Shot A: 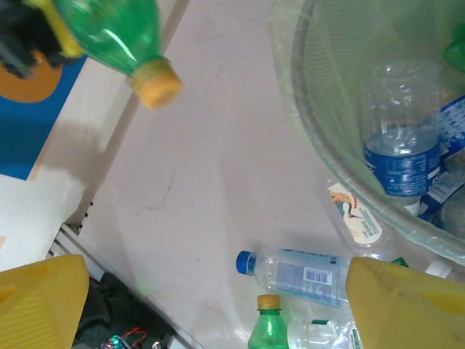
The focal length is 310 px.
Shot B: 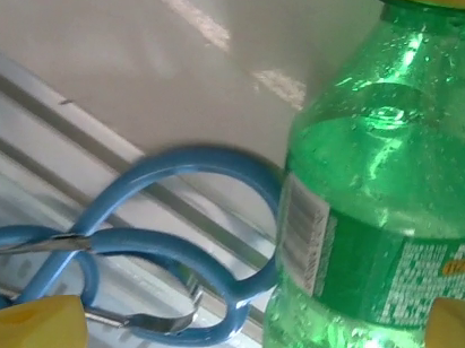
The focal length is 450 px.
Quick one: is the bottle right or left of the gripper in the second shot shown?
right

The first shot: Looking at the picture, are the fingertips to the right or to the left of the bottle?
right

